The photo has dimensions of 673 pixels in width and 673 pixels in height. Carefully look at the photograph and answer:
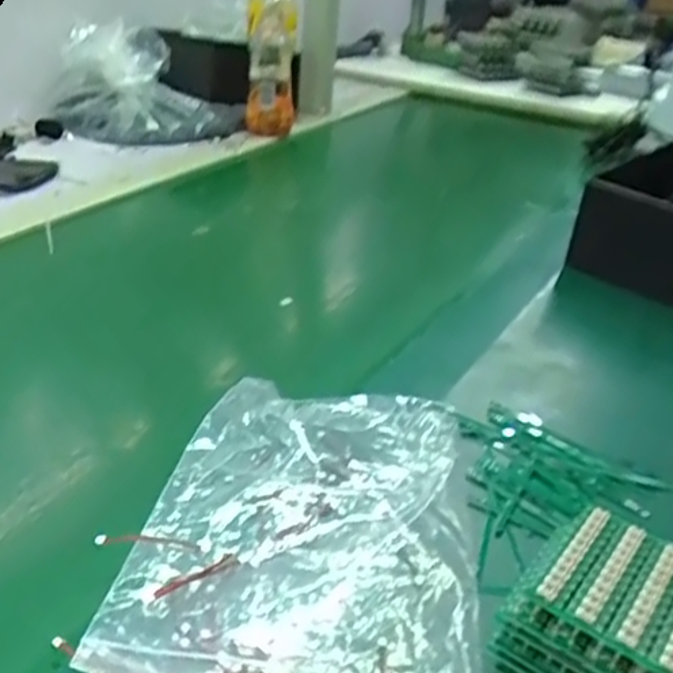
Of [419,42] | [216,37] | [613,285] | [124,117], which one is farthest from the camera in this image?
[419,42]

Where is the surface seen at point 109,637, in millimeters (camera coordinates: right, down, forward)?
(-98, 130, 352)

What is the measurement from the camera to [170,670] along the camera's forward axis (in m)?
0.352

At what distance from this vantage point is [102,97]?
1094 mm

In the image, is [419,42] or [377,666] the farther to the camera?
[419,42]

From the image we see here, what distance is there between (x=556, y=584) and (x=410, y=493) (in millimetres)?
96

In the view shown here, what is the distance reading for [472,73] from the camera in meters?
1.532

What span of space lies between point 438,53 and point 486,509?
1.367 m

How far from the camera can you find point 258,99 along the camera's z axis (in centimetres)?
112.7

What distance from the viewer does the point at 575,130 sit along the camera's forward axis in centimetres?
144.4

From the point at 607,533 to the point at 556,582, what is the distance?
36mm

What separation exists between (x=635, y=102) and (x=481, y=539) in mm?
958

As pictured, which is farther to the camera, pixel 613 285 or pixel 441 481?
pixel 613 285

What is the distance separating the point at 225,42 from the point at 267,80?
140mm

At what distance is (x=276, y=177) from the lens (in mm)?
1106

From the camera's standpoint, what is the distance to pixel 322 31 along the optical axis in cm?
116.5

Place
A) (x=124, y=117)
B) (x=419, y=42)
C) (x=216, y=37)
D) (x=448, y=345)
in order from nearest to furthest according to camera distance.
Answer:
(x=448, y=345) → (x=124, y=117) → (x=216, y=37) → (x=419, y=42)

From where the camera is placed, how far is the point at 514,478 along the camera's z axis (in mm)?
503

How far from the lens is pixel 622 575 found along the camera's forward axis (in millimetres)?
403

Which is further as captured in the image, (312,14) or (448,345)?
(312,14)

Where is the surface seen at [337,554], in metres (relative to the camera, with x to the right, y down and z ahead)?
(0.000, 0.113, 0.426)

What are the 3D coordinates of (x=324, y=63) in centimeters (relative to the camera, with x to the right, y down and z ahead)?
(-1.7, -39.8, 119.9)

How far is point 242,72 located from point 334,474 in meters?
0.870
